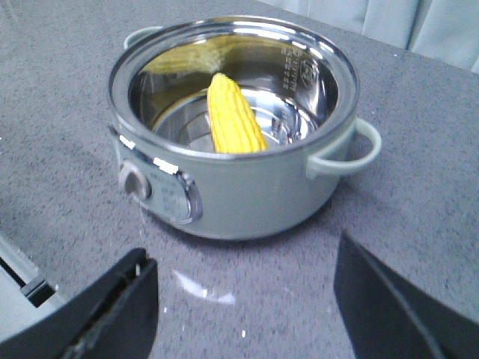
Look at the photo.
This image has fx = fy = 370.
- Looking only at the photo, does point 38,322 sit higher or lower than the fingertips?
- Point 38,322 is lower in the photo.
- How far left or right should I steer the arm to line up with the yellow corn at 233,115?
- Probably 9 mm left.
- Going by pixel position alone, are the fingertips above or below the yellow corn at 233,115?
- In the image, the fingertips are below the yellow corn at 233,115.
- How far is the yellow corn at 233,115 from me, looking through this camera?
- About 377 mm from the camera.
